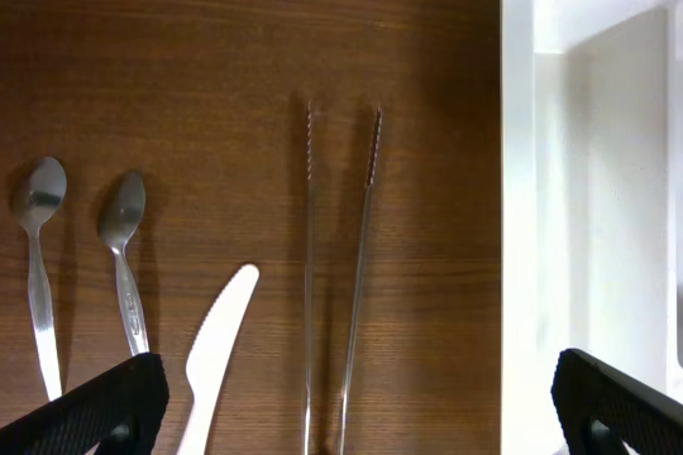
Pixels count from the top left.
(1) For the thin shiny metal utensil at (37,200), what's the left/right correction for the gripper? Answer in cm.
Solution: That's 18.3 cm to the left.
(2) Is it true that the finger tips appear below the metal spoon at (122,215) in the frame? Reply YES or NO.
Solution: YES.
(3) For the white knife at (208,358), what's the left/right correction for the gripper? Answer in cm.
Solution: That's 8.9 cm to the left.
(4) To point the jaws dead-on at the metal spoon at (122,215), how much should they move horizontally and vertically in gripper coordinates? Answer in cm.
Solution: Go 13.7 cm to the left and 2.4 cm down.
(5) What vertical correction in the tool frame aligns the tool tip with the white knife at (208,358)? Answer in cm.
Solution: Go 10.0 cm down.
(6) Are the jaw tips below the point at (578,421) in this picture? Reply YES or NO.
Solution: NO.
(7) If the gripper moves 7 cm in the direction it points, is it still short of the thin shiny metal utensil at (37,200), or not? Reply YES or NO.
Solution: YES
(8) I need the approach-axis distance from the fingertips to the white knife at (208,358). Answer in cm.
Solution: Around 10.9 cm forward.
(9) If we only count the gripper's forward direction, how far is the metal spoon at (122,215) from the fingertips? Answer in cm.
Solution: Estimated 14.2 cm.
